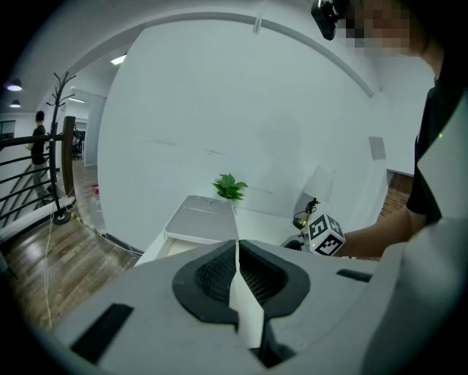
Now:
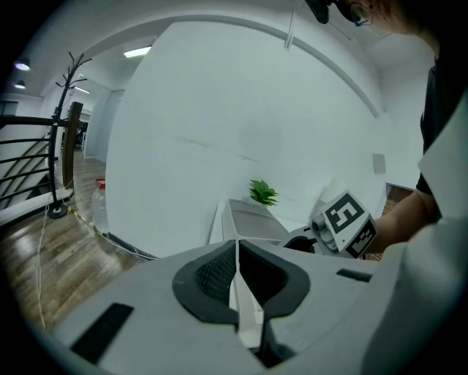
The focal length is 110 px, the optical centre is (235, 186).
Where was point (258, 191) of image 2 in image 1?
[223, 186]
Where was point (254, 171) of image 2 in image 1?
[223, 165]
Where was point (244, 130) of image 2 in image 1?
[208, 124]
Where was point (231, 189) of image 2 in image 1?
[201, 185]
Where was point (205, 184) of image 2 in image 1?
[176, 182]
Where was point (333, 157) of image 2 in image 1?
[318, 143]
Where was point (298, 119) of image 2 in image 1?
[270, 104]
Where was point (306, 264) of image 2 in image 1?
on the gripper
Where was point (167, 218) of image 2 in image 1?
[150, 216]
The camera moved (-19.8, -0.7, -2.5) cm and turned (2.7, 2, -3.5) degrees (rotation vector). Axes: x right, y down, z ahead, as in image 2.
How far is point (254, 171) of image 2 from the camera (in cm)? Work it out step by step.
Match in image 1: (223, 165)
Lens distortion: small
With the camera's turn undone = (223, 165) rotated by (-2.7, -2, 3.5) degrees = (220, 169)
Disparity in x = 220 − 254 = -34 px
Pixels from centre = 220 − 235 = -15 px
Depth = (focal length × move right − pixels from centre × move ahead) / disparity = (110 × (-19.8) − (-15) × (-2.5)) / (-34) = (-2178 − 37.5) / (-34) = -2215.5 / (-34) = 65.2 cm
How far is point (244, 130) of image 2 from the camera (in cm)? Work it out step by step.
Match in image 1: (208, 124)
Lens distortion: too large to triangulate
Depth by eye ≈ 59.0 cm
